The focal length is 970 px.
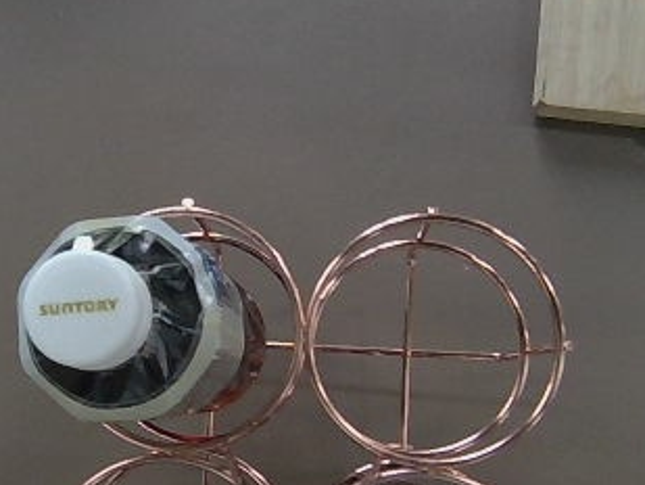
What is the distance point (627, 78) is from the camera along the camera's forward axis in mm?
509

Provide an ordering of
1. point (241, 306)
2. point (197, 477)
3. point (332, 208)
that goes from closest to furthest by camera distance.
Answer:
point (241, 306) < point (197, 477) < point (332, 208)

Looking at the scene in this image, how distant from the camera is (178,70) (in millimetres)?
517

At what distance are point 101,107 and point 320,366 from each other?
179 millimetres

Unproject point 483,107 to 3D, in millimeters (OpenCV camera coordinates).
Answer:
(81, -68, 517)

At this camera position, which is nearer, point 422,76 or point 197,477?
point 197,477

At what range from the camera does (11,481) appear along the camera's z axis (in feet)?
1.517

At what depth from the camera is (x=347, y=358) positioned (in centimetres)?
48.5

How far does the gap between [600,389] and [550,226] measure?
0.083 m

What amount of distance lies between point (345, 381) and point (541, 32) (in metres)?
0.201

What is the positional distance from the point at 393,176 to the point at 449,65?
0.066m

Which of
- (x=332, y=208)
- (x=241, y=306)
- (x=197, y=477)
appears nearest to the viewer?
(x=241, y=306)

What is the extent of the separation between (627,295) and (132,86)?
0.272m

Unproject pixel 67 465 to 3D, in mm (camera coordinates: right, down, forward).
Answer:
(-126, 110, 466)

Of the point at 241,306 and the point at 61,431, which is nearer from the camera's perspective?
the point at 241,306

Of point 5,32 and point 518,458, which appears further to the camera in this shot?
point 5,32

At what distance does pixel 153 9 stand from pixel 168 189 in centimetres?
10.0

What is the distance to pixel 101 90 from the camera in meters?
0.512

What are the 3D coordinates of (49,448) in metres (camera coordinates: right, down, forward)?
(-0.136, 0.102, 0.467)

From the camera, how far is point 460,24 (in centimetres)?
52.7

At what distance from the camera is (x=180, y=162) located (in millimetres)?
505

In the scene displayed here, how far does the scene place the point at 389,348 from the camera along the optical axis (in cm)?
48.7

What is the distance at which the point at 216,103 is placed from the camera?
513mm
